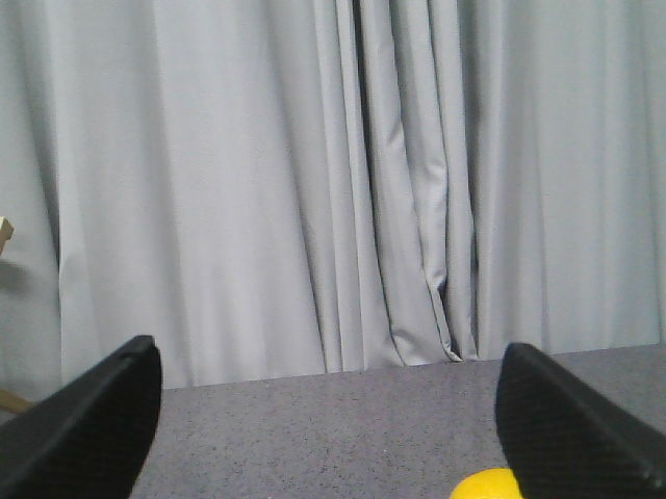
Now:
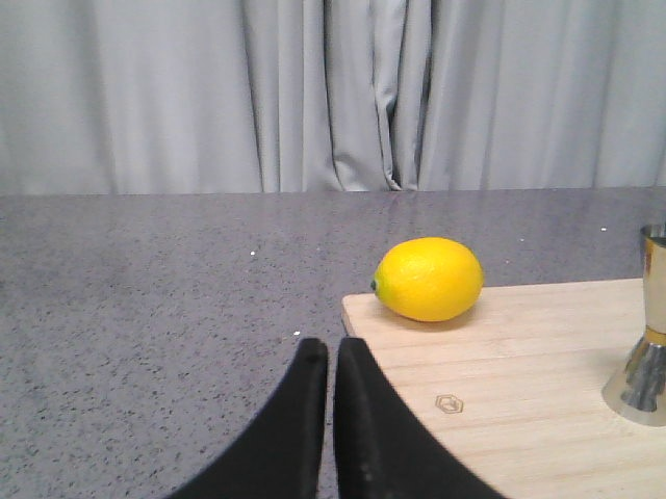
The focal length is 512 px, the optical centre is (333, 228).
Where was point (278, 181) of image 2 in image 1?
[340, 359]
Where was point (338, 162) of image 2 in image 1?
[397, 337]
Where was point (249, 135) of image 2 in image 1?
[311, 321]
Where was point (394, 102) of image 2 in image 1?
[445, 282]
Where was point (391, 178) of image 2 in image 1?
[450, 350]
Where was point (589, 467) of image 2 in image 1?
out of view
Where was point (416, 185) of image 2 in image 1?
[476, 355]
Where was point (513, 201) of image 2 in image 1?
[578, 370]
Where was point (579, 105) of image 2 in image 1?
[630, 267]
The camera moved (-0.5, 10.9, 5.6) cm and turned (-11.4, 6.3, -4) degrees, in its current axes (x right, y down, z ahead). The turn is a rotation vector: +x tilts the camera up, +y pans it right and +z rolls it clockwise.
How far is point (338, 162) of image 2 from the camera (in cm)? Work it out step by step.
In image 1: (397, 337)
Lens distortion: small
Without the rotation = (397, 337) rotated by (11.4, -6.3, 4) degrees = (335, 235)
Disparity in y = 235 - 162 = 73 px
Pixels from centre = 235 - 228 = 7 px
Depth = (focal length * move down - pixels from centre * move ahead) / disparity = (512 * 10.9 - 7 * 5.6) / 73 = (5580.8 - 39.2) / 73 = 5541.6 / 73 = 75.9 cm
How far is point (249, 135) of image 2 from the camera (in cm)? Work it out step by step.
In image 1: (311, 321)
Lens distortion: small
Without the rotation = (311, 321) rotated by (11.4, -6.3, 4) degrees = (252, 215)
Disparity in y = 215 - 135 = 80 px
Pixels from centre = 215 - 228 = -13 px
Depth = (focal length * move down - pixels from centre * move ahead) / disparity = (512 * 10.9 - (-13) * 5.6) / 80 = (5580.8 - (-72.8)) / 80 = 5653.6 / 80 = 70.7 cm
